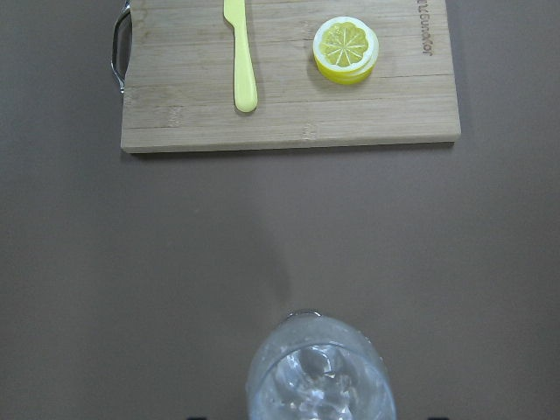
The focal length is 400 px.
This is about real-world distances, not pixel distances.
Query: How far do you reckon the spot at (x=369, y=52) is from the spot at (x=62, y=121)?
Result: 32.0 centimeters
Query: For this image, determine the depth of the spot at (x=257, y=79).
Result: 40.3 centimeters
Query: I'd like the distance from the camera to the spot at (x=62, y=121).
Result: 42.3 centimeters
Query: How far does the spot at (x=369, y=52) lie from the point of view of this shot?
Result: 38.1 centimeters
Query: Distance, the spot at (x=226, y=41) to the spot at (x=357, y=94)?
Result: 14.4 centimeters
